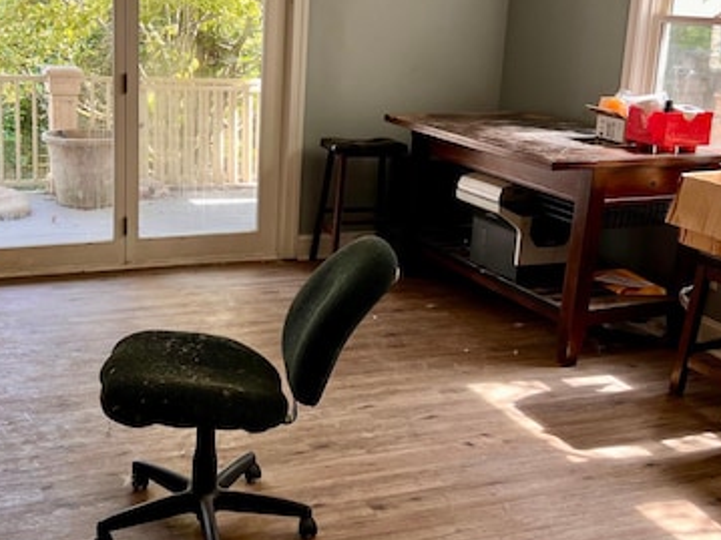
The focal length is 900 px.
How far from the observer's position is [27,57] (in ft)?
13.9

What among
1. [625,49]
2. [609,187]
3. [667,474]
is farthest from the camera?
[625,49]

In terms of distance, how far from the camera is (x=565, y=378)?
374cm

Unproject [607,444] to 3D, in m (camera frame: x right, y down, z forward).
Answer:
(0.84, 0.59, 3.18)

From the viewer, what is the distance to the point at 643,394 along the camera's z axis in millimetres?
3617

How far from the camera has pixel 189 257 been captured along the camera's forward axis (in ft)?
16.1

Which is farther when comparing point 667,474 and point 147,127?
point 147,127

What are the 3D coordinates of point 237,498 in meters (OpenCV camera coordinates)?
(-0.33, 0.62, 2.45)

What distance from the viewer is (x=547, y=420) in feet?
10.9

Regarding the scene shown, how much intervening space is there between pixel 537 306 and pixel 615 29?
1.52 m

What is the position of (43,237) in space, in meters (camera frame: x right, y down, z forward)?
(-1.64, -0.16, 4.53)

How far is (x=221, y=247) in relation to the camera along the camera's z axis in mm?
4966

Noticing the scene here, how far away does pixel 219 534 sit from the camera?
2474mm

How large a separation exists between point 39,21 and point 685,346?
324cm

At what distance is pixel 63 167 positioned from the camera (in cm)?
447

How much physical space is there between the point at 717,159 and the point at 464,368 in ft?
4.48

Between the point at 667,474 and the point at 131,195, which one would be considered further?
the point at 131,195

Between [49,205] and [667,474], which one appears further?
[49,205]

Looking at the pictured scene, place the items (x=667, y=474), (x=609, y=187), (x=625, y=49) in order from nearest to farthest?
(x=667, y=474) < (x=609, y=187) < (x=625, y=49)

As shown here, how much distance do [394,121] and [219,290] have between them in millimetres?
1275

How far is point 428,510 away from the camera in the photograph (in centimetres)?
269

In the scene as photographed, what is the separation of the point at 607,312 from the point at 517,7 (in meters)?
2.12

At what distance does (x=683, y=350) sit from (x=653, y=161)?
76cm
